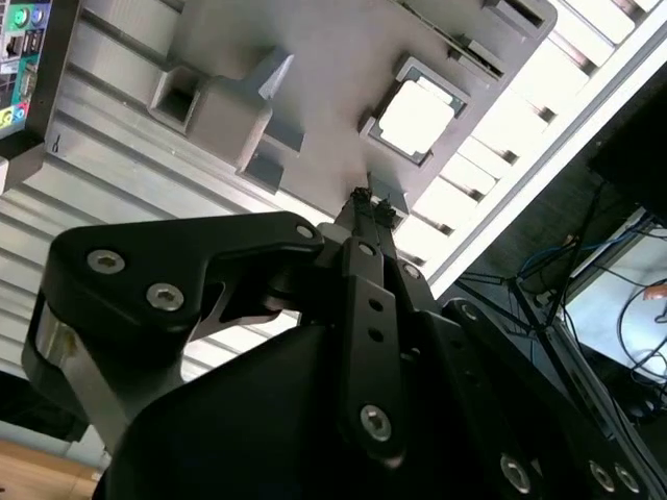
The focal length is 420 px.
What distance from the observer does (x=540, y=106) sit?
0.311 metres

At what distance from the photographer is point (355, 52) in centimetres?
28.5

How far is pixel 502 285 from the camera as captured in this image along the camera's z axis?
1330mm

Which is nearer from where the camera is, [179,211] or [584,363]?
[179,211]

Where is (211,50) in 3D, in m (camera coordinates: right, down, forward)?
(-0.084, -0.138, 0.287)

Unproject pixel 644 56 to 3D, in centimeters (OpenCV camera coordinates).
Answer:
(22.2, -13.6, 28.9)

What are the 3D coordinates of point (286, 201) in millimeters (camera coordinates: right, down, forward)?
(-39, -40, 355)

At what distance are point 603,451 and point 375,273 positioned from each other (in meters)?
0.063

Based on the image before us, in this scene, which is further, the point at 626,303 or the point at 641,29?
the point at 626,303

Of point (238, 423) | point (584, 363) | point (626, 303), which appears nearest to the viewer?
point (238, 423)

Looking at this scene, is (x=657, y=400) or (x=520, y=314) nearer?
(x=520, y=314)

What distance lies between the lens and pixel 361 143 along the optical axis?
31.9 cm

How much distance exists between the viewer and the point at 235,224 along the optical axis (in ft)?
0.335

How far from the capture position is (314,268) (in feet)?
0.364

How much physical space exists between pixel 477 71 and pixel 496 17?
0.128 feet

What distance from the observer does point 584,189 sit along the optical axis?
4.141 ft

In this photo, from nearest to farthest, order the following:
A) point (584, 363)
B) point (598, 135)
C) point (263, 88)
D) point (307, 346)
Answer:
point (307, 346)
point (263, 88)
point (584, 363)
point (598, 135)

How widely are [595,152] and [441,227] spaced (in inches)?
43.29

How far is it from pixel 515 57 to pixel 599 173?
3.594 ft

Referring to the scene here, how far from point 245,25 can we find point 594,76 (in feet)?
0.826

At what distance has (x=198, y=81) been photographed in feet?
0.960

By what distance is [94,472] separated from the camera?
821 mm
